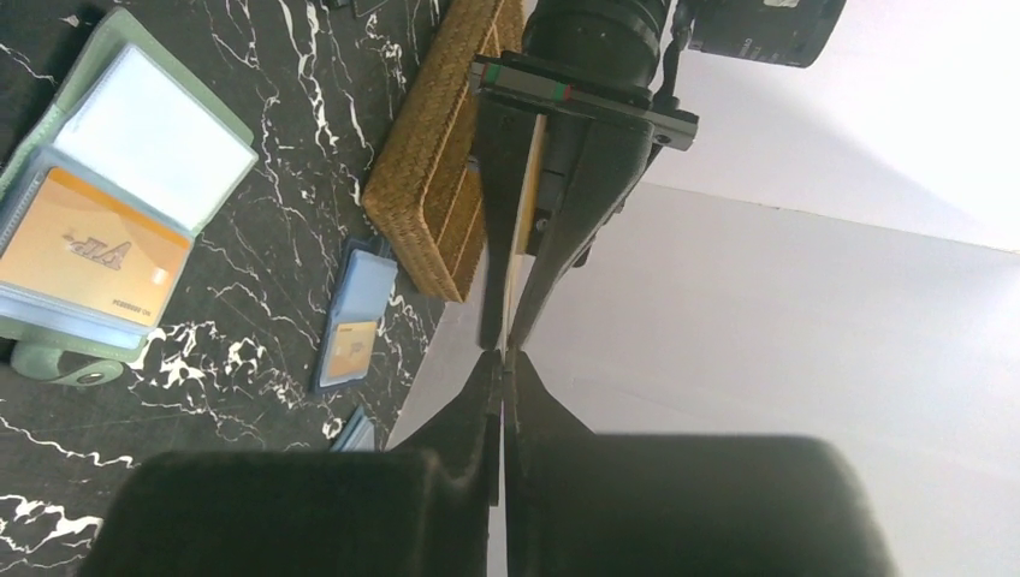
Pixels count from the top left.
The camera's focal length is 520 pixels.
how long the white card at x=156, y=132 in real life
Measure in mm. About 87 millimetres
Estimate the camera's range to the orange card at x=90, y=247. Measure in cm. About 25.1 centimetres
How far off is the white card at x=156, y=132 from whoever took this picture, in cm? About 26.6 centimetres
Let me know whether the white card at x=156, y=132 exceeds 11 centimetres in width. Nope
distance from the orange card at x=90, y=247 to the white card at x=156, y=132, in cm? About 6.6 centimetres
